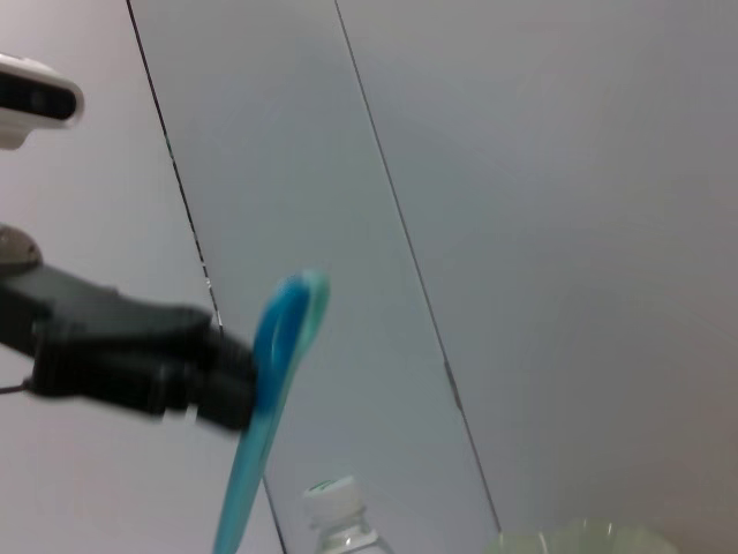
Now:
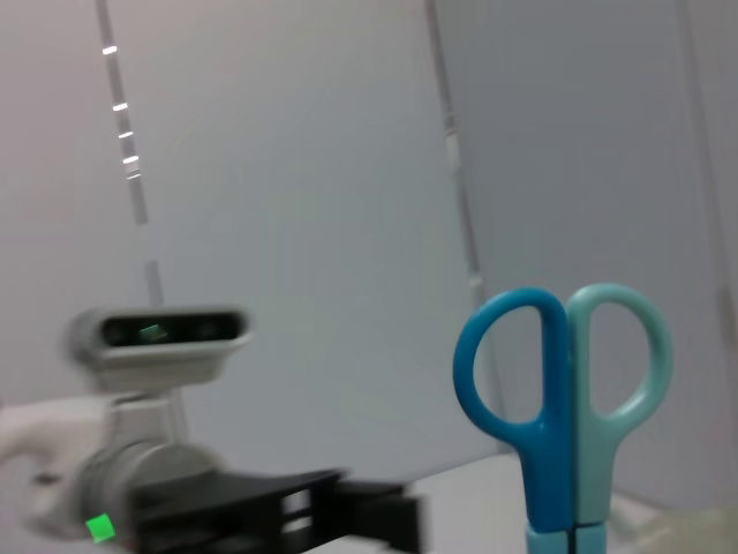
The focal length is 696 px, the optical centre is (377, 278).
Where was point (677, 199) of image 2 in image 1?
[426, 278]
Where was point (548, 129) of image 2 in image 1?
[317, 232]
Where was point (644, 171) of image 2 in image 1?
[398, 259]
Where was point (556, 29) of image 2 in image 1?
[315, 147]
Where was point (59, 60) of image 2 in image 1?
out of view
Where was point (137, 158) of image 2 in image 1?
out of view
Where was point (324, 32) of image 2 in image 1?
[98, 155]
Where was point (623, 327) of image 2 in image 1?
[398, 398]
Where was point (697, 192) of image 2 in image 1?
[440, 271]
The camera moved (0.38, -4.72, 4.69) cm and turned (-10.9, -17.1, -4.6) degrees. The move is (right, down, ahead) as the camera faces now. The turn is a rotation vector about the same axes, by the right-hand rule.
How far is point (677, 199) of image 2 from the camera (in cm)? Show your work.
Same point in image 1: (426, 278)
Lens distortion: small
Corrected for the turn = (426, 278) rotated by (10.9, 17.1, 4.6) degrees = (655, 152)
Disparity in y = 152 - 199 = -47 px
Pixels from centre = 152 - 278 = -126 px
Depth = (focal length · move down - pixels from centre · move ahead) / disparity = (696 · (-4.72) - (-126) · 4.69) / (-47) = (-3285.12 - (-590.94)) / (-47) = -2694.18 / (-47) = 57.3 cm
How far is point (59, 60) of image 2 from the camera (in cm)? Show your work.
Same point in image 1: out of view, so can't triangulate
Estimated depth ≈ 79.1 cm
